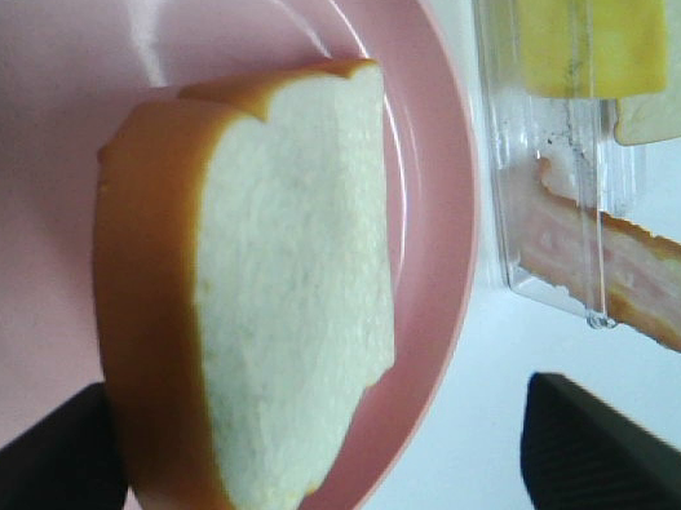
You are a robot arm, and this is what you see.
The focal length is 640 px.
fingertip proximity winner the plate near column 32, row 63 vs the bacon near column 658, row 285 ... plate
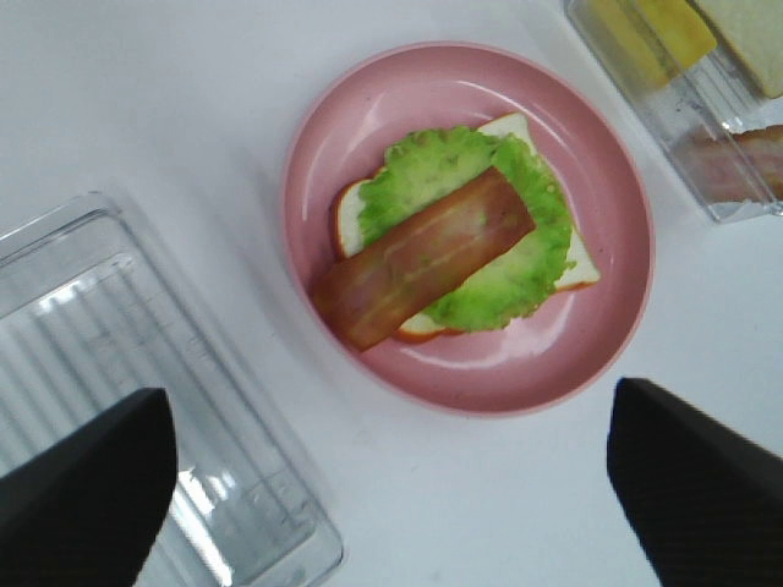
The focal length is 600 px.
fingertip proximity winner the bacon near column 373, row 290 vs the plate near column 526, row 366 ... bacon
